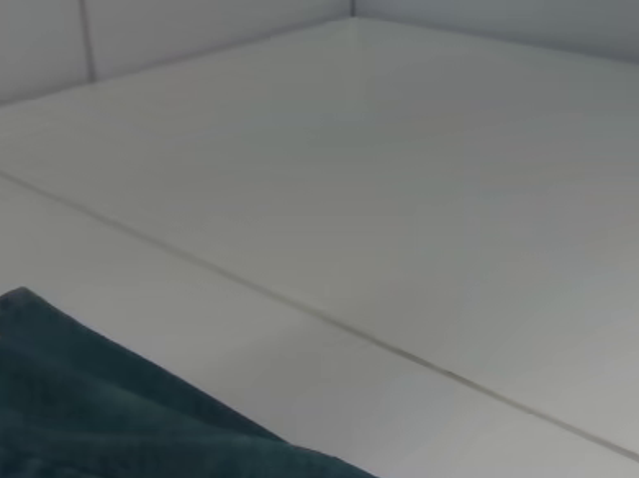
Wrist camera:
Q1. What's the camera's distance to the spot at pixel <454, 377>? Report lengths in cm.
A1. Roughly 50.3 cm

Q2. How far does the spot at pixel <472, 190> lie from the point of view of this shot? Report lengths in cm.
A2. Roughly 73.2 cm

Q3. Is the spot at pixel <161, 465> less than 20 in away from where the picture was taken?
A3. Yes

